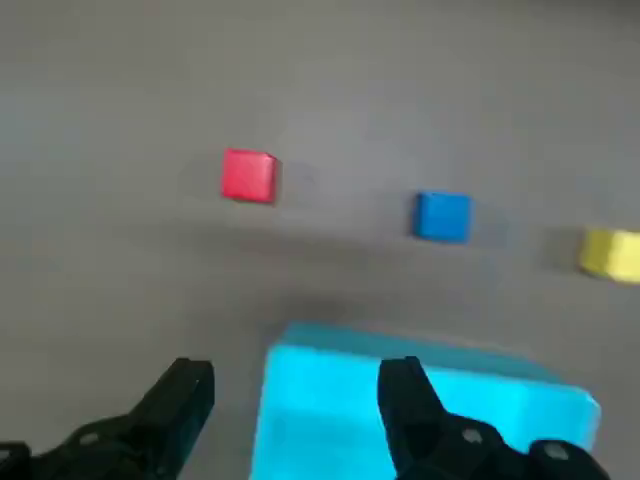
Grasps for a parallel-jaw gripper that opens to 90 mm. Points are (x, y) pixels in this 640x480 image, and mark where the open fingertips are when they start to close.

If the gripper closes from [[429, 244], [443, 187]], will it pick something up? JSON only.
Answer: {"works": true}

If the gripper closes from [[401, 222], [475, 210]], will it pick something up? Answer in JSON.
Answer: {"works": true}

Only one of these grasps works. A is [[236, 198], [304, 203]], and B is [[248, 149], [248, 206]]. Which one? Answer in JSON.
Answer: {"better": "B", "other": "finger_hits_object"}

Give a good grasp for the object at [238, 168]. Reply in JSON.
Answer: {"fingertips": [[221, 173], [284, 181]]}

